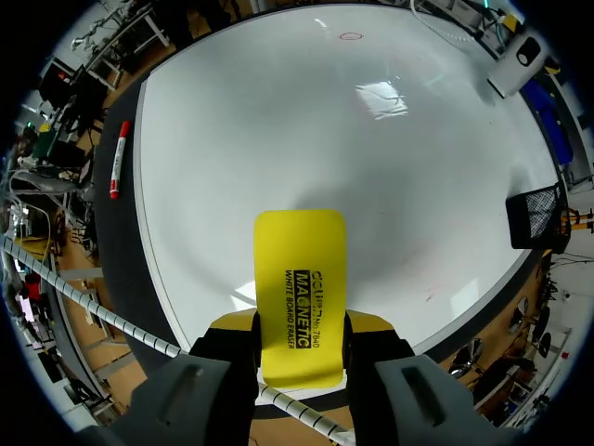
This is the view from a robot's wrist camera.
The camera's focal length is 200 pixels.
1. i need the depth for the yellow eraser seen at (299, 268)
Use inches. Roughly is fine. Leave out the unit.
4
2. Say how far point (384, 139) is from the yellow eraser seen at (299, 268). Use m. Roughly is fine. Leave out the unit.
0.16
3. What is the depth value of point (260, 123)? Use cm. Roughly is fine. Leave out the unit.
18
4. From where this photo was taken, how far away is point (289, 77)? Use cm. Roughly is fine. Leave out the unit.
18
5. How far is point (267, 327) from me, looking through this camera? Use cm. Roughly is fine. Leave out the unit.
9
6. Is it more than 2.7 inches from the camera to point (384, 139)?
Yes
